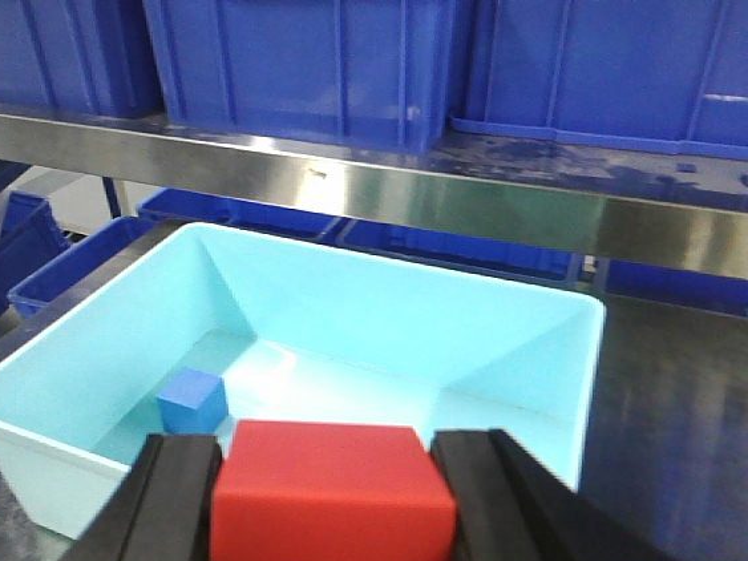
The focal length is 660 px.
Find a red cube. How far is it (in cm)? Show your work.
Location: (330, 499)
Endpoints: (210, 529), (455, 529)
Size in the image = 455 − 210 = 245 px
Actual size ≈ 3.4 cm
Depth = focal length × actual size / size in the image = 660 × 3.4 / 245 = 9.2 cm
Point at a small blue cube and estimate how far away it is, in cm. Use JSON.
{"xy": [191, 400], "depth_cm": 44.9}
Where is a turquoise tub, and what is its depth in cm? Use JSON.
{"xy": [19, 400], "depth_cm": 40.3}
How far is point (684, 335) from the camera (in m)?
0.568
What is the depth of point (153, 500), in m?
0.093
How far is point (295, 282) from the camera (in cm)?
51.7
